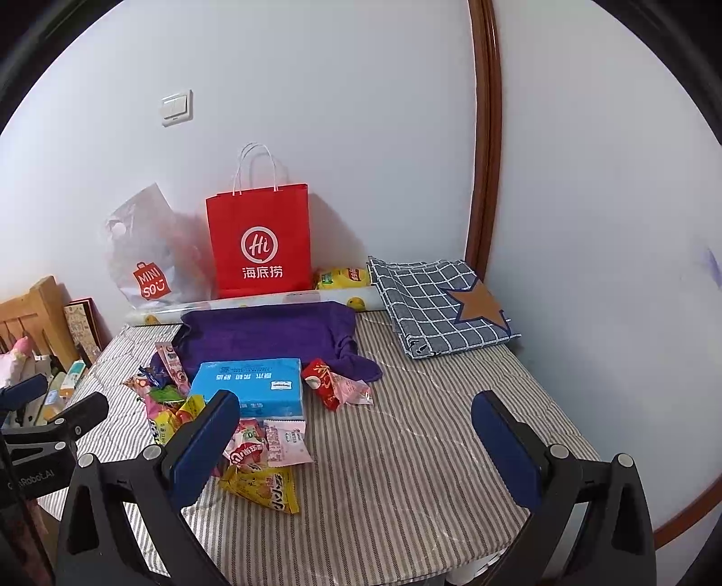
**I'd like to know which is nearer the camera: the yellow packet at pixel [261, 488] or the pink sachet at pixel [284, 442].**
yellow packet

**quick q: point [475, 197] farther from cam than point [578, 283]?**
Yes

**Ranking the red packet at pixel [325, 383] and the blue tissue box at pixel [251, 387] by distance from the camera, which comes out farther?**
red packet

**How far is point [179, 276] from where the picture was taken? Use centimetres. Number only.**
53.2

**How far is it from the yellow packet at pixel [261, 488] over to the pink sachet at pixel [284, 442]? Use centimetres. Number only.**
6.6

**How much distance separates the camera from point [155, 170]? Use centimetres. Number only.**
50.3

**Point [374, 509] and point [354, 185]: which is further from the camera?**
point [354, 185]

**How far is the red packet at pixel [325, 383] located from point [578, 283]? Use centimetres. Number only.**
49.6

